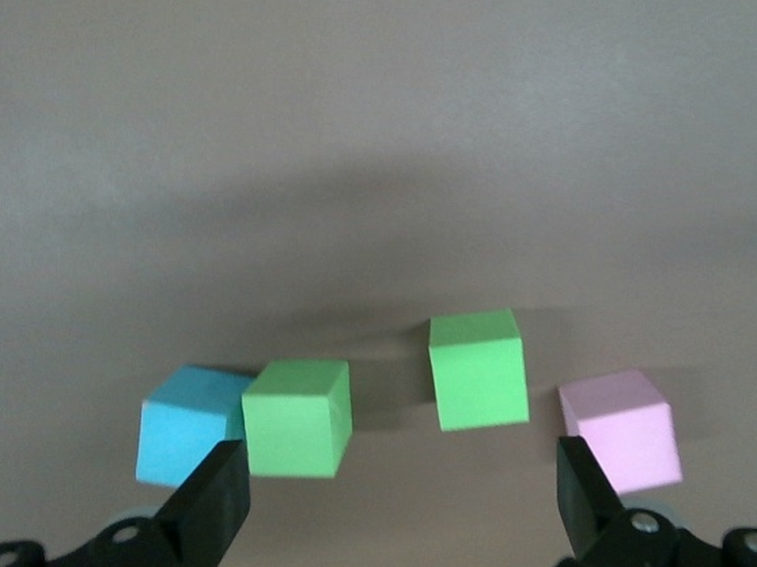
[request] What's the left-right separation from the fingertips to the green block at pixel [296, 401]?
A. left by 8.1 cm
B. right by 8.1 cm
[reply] A
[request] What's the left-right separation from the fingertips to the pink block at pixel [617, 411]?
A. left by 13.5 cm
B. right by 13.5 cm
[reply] B
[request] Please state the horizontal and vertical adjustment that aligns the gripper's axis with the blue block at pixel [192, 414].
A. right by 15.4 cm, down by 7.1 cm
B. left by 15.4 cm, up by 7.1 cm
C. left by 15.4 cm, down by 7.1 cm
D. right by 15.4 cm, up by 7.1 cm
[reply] C
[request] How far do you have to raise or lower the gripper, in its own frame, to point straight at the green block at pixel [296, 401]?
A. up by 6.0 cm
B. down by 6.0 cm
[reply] B
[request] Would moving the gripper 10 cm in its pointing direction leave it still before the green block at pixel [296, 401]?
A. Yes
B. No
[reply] A
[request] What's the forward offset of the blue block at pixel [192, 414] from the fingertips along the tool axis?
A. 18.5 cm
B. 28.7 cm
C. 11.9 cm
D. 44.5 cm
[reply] A
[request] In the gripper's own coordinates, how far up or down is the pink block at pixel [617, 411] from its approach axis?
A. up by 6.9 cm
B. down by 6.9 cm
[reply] B
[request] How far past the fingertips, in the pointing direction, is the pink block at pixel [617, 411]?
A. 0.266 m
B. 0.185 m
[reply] B
